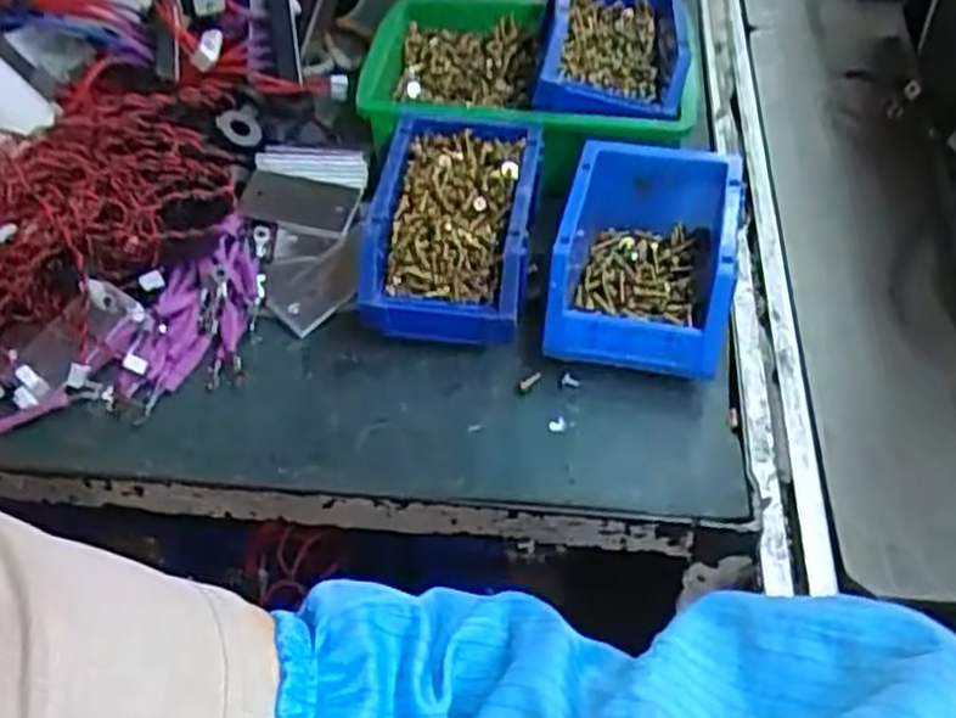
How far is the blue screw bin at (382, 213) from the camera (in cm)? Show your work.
Opposite edges: (461, 118), (432, 342)
Physical span ≈ 15.5 cm
Apparent span = √((461 − 432)² + (342 − 118)²) = 226 px
Focal length ≈ 900 px
Distance = focal length × physical span ÷ apparent span = 900 × 15.5 ÷ 226 = 61.7 cm
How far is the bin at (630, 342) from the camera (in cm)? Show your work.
Opposite edges: (660, 146), (636, 370)
Physical span ≈ 14.7 cm
Apparent span = √((660 − 636)² + (370 − 146)²) = 225 px
Distance = focal length × physical span ÷ apparent span = 900 × 14.7 ÷ 225 = 58.8 cm
